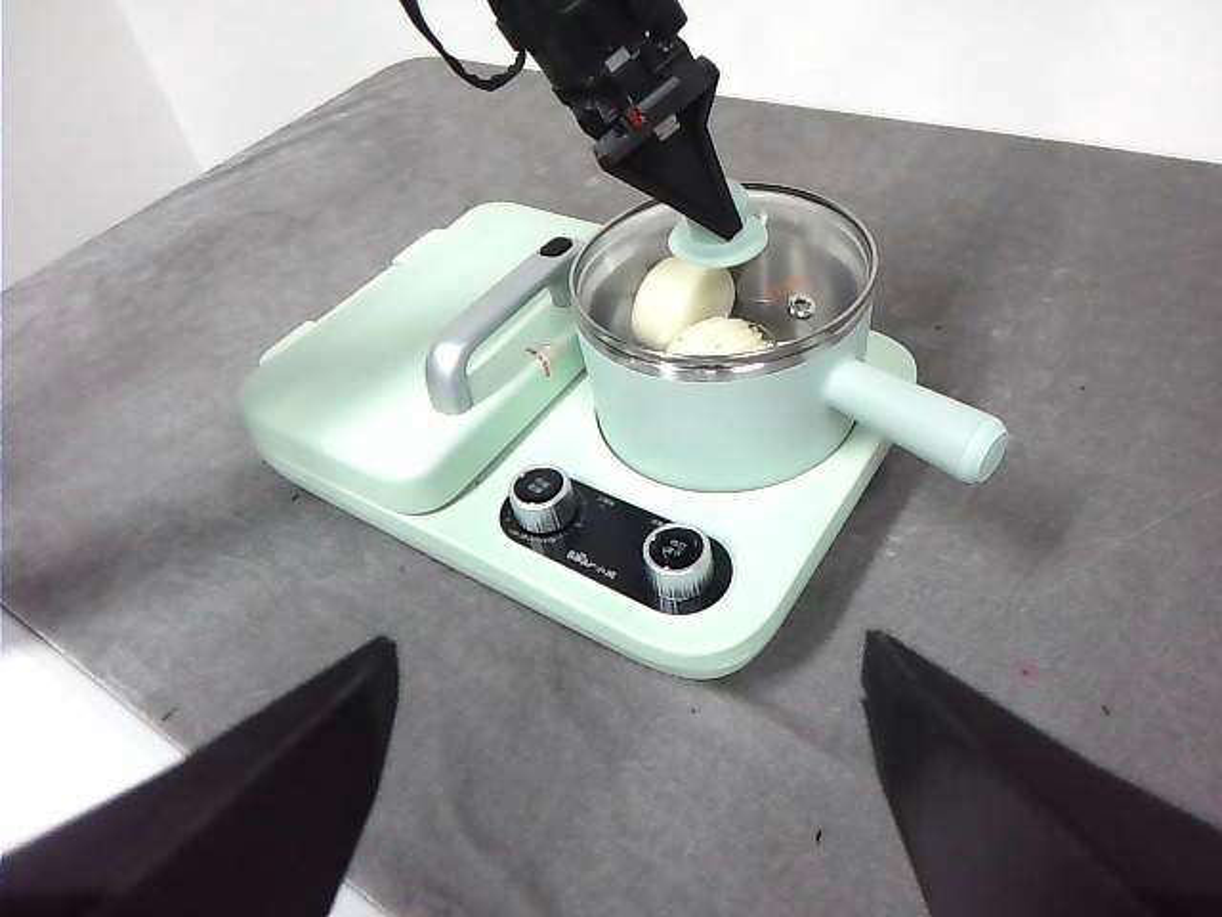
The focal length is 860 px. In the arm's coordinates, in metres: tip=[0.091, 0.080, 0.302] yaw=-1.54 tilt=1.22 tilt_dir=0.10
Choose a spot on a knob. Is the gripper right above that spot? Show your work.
Knob: pixel (541, 495)
Going straight down, the gripper lands: below the image
Offset right in the image ~ -0.081 m
Offset up in the image ~ 0.245 m
Image right, in the arm's axes = (cos(yaw), sin(yaw)) = (cos(-1.54), sin(-1.54)) = (0.031, -1.000)
Image up, in the arm's axes = (-sin(yaw), cos(yaw)) = (1.000, 0.031)
Move = offset right * image right + offset up * image up = -0.081 * (0.031, -1.000) + 0.245 * (1.000, 0.031) = (0.242, 0.089) m
Goal = tip + move = (0.091, 0.080) + (0.242, 0.089) = (0.333, 0.169) m
Distance to move = sqrt(0.242**2 + 0.089**2) = 0.258 m
Lined up (within 0.02 m)? 0.258 >= 0.02, so no
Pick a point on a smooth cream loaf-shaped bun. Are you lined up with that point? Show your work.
Smooth cream loaf-shaped bun: pixel (680, 295)
Going straight down, the gripper lands: below the image
Offset right in the image ~ 0.002 m
Offset up in the image ~ 0.331 m
Image right, in the arm's axes = (cos(yaw), sin(yaw)) = (cos(-1.54), sin(-1.54)) = (0.031, -1.000)
Image up, in the arm's axes = (-sin(yaw), cos(yaw)) = (1.000, 0.031)
Move = offset right * image right + offset up * image up = 0.002 * (0.031, -1.000) + 0.331 * (1.000, 0.031) = (0.331, 0.008) m
Goal = tip + move = (0.091, 0.080) + (0.331, 0.008) = (0.422, 0.088) m
Distance to move = sqrt(0.331**2 + 0.008**2) = 0.331 m
Lined up (within 0.02 m)? 0.331 >= 0.02, so no
